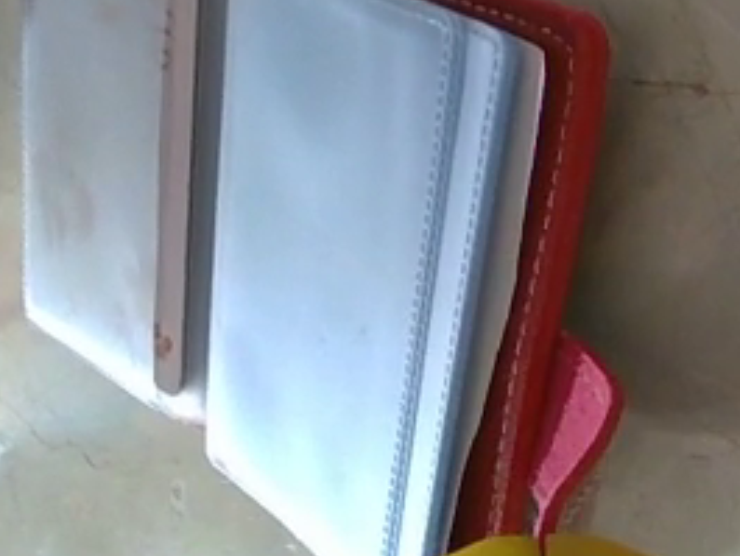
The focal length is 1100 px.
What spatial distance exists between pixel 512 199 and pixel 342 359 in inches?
1.81

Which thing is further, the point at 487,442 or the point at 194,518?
the point at 194,518

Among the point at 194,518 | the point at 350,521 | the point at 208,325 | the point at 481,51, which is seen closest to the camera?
the point at 481,51

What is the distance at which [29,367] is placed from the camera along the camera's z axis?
294 mm

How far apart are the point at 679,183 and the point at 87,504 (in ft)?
0.63

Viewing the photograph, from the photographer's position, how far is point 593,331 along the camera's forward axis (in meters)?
0.15

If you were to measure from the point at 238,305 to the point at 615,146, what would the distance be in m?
0.08

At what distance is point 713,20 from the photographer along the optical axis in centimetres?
12.9

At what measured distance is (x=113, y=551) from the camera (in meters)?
0.28

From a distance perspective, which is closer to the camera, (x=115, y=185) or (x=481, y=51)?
(x=481, y=51)

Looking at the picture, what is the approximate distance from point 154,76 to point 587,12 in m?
0.09

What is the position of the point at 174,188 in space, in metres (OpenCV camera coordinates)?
(-0.035, -0.017, 0.205)

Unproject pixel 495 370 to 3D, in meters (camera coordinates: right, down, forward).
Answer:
(0.017, 0.012, 0.146)

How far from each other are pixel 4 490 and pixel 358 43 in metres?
0.21

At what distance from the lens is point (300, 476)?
18.8 centimetres

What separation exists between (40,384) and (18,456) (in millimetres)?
30

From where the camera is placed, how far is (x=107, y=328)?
23.2cm

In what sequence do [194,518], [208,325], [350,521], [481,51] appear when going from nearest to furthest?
[481,51] < [350,521] < [208,325] < [194,518]

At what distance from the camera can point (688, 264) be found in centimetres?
13.9

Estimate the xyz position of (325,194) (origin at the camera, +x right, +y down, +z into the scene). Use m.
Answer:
(-0.006, -0.013, 0.168)

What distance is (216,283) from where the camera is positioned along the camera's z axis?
199mm

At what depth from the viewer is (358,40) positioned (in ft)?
0.51

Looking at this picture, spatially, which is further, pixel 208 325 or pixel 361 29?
pixel 208 325
